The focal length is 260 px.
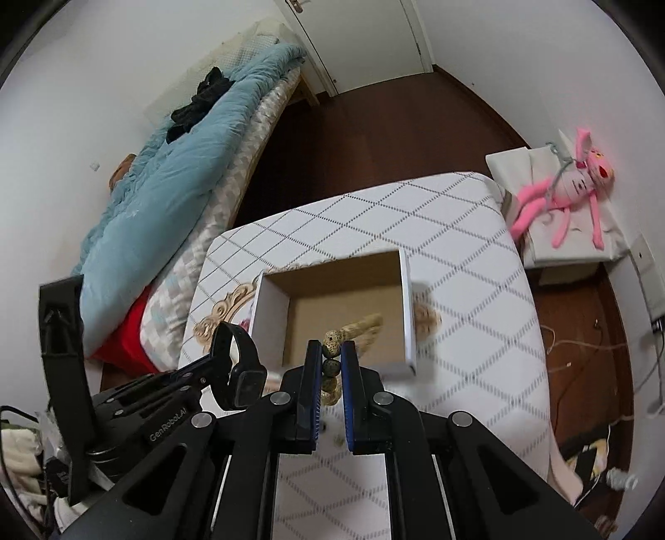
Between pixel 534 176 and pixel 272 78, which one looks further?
pixel 272 78

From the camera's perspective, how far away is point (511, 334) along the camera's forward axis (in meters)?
0.225

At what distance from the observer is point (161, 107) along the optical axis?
4.922ft

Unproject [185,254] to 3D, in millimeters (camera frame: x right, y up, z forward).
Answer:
(-340, 66, 529)

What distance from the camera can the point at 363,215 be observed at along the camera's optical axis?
0.385 meters

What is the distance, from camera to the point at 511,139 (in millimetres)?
838

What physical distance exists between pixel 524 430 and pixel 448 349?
5.19 inches

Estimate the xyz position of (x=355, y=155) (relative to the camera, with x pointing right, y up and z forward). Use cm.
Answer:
(12.4, 64.6, 118.8)

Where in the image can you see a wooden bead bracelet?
(358, 325)

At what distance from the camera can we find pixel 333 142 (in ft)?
4.363

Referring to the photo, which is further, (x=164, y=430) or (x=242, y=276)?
(x=242, y=276)

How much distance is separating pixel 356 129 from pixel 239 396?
5.021 feet

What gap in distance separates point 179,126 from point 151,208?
1.056 meters

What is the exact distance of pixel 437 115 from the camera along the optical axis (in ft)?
3.699

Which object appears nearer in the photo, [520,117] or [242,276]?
[242,276]

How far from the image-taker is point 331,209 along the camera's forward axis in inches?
16.48

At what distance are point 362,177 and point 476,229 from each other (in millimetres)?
889

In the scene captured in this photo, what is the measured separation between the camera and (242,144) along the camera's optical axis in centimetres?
75.3
